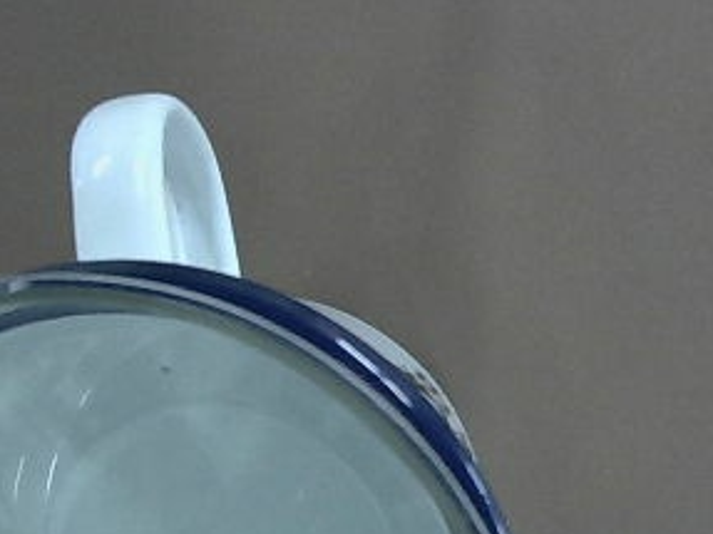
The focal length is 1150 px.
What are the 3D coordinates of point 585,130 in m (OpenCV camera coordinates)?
(0.049, -0.029, 0.244)

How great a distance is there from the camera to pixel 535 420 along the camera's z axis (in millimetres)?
247

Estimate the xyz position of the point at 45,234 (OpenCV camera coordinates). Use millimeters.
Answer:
(-68, -7, 257)

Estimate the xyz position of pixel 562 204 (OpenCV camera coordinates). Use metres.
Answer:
(0.044, -0.013, 0.245)

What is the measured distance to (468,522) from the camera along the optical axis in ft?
0.568

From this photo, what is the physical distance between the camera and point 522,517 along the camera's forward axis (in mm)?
248

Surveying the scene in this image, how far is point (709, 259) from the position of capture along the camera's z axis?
0.242m

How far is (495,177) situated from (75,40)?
97 millimetres

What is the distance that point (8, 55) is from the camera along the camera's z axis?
0.842 ft

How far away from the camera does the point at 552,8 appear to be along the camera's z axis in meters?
0.244

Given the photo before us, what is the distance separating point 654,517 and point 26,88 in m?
0.165

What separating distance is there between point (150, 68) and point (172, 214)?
0.079 meters

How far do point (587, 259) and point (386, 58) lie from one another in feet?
0.200

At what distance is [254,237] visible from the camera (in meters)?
0.252

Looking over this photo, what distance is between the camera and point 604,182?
244mm

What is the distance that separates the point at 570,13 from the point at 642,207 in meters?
0.044

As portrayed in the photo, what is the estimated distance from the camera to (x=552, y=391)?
9.69 inches

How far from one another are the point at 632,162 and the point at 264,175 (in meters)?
0.079
